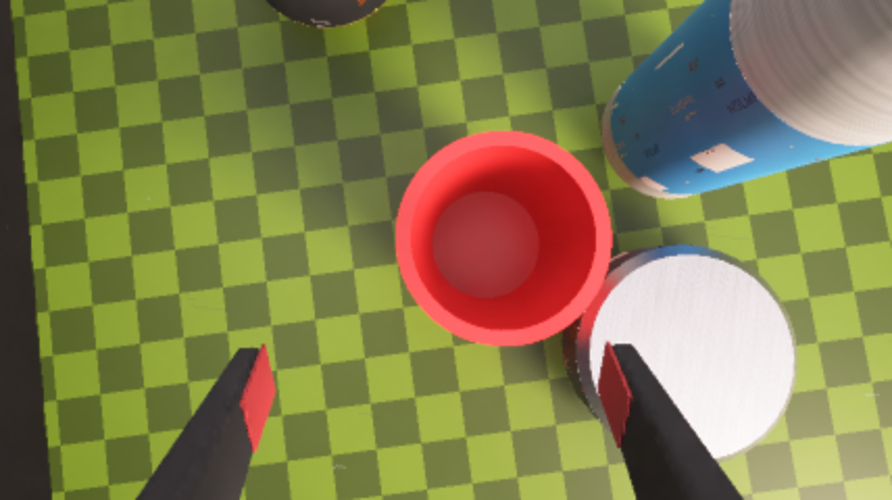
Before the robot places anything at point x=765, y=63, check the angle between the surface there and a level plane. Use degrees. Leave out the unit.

90

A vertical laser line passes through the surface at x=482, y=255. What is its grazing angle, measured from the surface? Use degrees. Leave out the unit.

90

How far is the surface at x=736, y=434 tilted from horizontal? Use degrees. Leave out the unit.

1

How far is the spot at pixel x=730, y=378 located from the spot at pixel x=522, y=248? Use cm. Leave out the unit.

9.4

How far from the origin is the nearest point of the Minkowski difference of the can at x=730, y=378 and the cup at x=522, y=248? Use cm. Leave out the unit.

1.3

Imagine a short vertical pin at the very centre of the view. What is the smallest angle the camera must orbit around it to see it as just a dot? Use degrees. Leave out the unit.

1

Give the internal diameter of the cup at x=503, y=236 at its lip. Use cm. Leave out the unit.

5.9

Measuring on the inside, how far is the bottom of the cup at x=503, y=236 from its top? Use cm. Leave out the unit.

7.1

